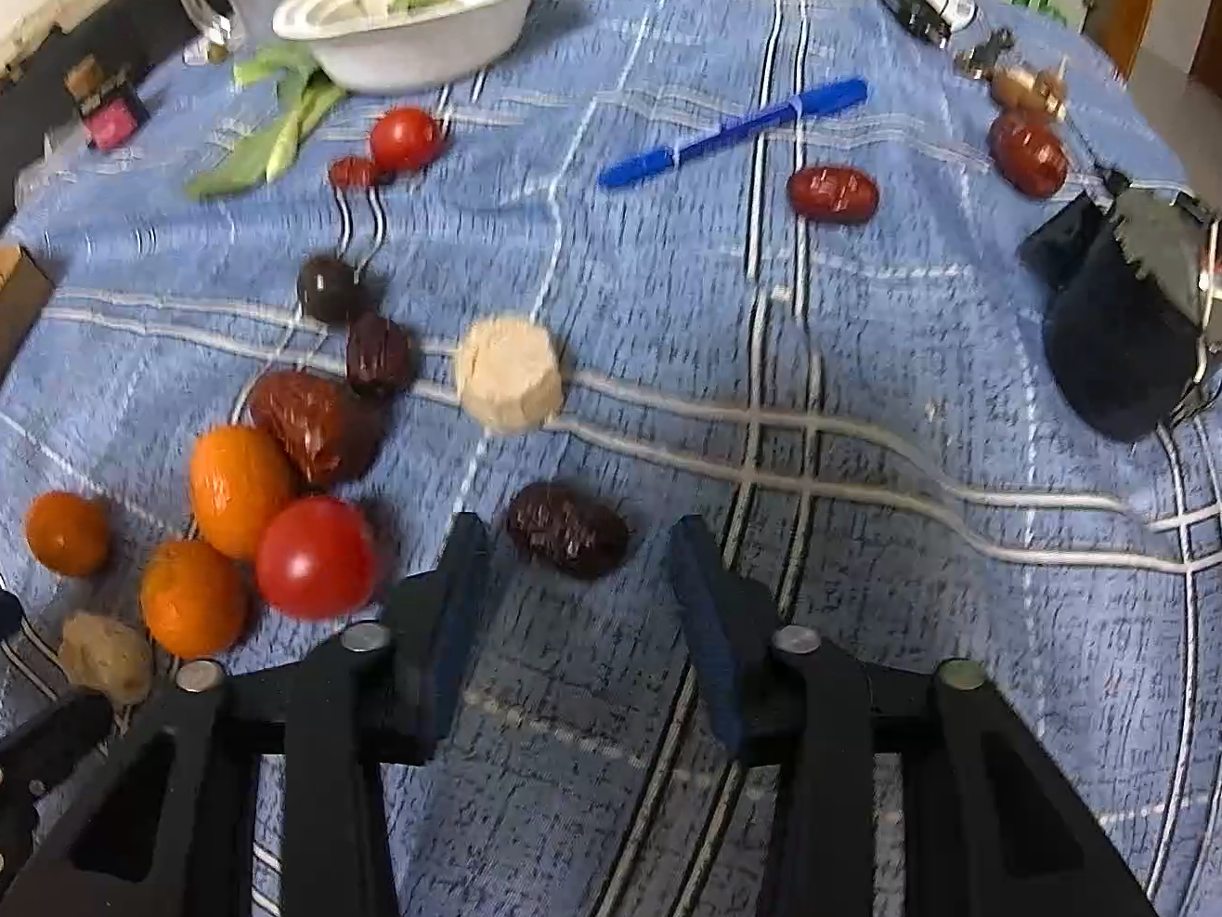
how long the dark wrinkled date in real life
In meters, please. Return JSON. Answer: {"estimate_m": 0.028}
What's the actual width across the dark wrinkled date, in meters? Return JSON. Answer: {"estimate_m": 0.019}
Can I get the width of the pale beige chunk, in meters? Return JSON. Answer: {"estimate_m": 0.028}
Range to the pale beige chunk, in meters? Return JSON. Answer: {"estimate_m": 0.141}
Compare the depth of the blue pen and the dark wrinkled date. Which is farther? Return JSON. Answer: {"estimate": "blue pen"}
